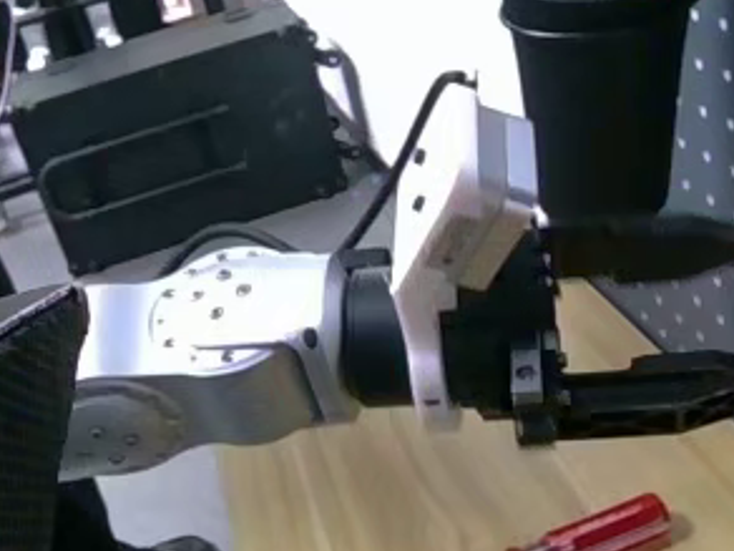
Depth of point x=599, y=381 from the viewer? Answer in mm.
340
Would you say point x=476, y=147 sits under 600 mm away from the camera? (yes/no)
yes
closer to camera: point x=423, y=388 or point x=46, y=416?
point x=46, y=416
Need the closer of point x=433, y=217 and point x=116, y=308 to the camera.
point x=433, y=217
Work out how far point x=245, y=328 is from the camera's viewpoint. Answer in mm.
346
